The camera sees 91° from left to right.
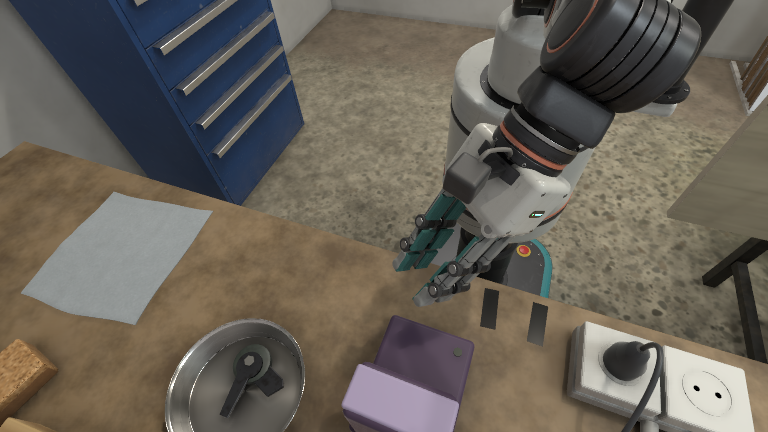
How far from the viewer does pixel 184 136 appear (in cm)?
140.8

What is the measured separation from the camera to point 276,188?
184.5 cm

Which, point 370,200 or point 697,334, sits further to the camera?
point 370,200

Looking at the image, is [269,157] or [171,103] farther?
[269,157]

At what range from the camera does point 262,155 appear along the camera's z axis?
184.5 cm

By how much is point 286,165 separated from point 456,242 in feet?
3.35

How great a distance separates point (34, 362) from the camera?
451 mm

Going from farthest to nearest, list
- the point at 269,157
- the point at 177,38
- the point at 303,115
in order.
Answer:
the point at 303,115
the point at 269,157
the point at 177,38

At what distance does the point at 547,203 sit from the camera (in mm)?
302

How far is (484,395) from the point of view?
1.406 feet

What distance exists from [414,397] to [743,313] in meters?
1.41

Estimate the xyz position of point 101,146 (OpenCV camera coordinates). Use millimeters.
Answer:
(-1183, -291, 1584)

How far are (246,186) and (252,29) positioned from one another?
67.8 cm

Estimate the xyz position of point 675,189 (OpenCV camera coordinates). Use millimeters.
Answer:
(1316, -120, 1708)

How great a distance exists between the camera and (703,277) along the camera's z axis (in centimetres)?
143.1

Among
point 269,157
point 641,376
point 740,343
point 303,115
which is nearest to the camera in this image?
point 641,376

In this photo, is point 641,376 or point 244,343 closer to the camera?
point 641,376

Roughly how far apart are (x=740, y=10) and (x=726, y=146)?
219.9 centimetres

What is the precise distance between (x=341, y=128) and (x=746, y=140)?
5.613ft

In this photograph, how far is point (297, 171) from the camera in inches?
75.16

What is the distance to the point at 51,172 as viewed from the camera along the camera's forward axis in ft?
2.29

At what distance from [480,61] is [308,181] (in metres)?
1.28

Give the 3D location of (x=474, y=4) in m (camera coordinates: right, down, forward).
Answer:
(0.619, -1.447, 2.588)
